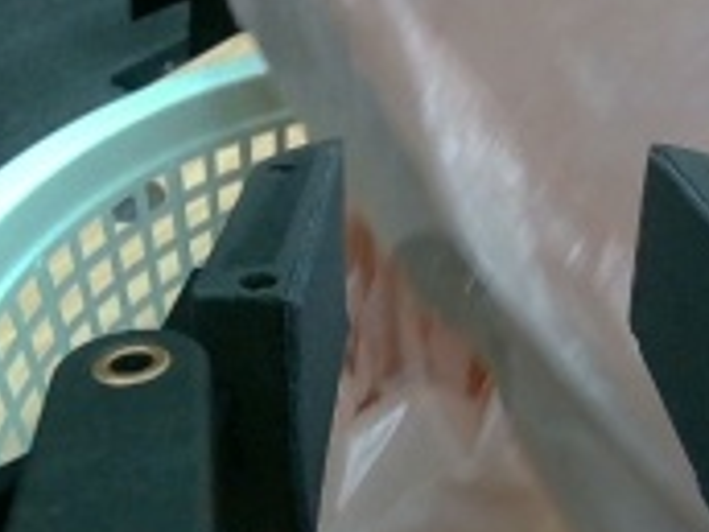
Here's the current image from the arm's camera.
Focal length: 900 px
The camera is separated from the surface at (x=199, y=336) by 0.08 m.
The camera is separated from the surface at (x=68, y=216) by 0.24 m.
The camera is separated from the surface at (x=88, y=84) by 1.88 m.
